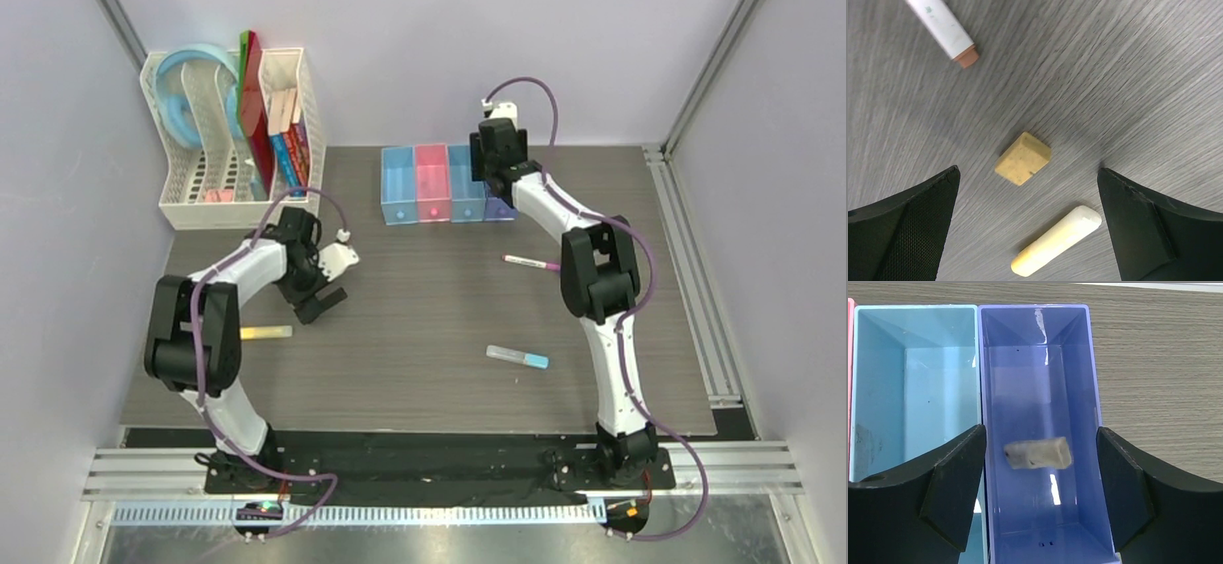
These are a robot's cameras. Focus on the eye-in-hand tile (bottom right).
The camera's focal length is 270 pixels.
What's the distance to the violet-blue bin at (x=1030, y=332) from the camera position?
1. 11.7 centimetres
2. 3.4 centimetres
3. 21.7 centimetres
4. 6.3 centimetres
3
